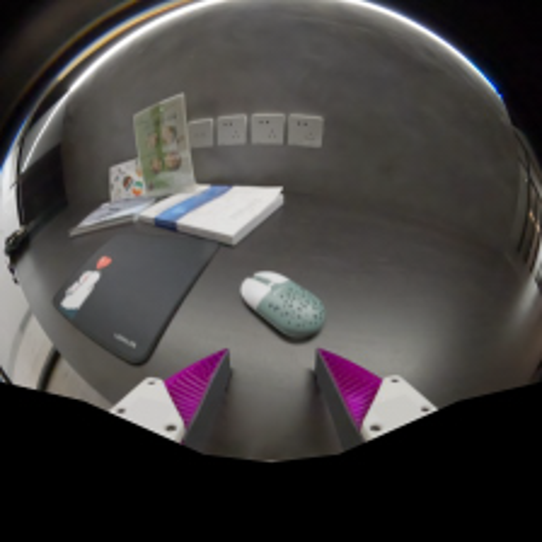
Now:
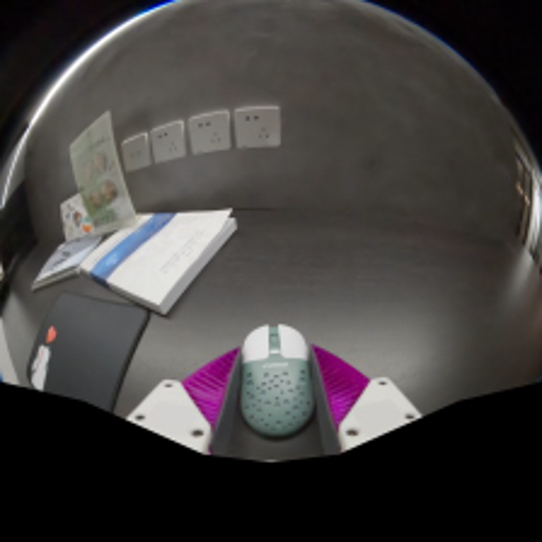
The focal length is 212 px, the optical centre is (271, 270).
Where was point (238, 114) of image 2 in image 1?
[291, 119]
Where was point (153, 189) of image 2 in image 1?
[211, 166]
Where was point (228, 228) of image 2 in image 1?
[279, 200]
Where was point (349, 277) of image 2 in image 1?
[365, 241]
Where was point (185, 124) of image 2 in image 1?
[248, 119]
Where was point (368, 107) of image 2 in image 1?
[389, 126]
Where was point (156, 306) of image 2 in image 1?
[229, 238]
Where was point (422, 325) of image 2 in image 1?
[416, 275]
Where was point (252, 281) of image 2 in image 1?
[298, 234]
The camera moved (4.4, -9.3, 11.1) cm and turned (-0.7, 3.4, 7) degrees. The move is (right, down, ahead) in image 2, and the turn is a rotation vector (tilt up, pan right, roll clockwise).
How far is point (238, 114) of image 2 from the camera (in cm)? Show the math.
Match in image 1: (291, 119)
Lens distortion: too large to triangulate
Depth by eye ≈ 33.0 cm
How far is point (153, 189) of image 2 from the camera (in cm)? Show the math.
Match in image 1: (211, 166)
Lens distortion: too large to triangulate
Depth by eye ≈ 44.4 cm
